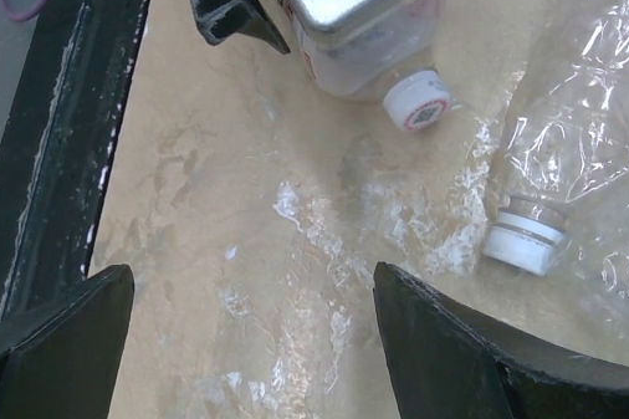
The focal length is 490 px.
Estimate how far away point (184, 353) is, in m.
0.30
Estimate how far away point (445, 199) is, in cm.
27.3
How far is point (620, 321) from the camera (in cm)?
22.6
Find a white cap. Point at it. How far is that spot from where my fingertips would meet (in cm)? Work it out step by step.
Where the fingertips would meet: pixel (250, 276), depth: about 14.9 cm
White cap: pixel (417, 101), depth: about 23.9 cm
Ahead = object depth - fingertip depth = 23.9 - 14.9 = 9.0 cm
Right of the fingertips: about 8.1 cm
Down from the fingertips: about -7.5 cm
Total distance = sqrt(ahead^2 + right^2 + down^2) = sqrt(9.0^2 + 8.1^2 + (-7.5)^2) = 14.2 cm
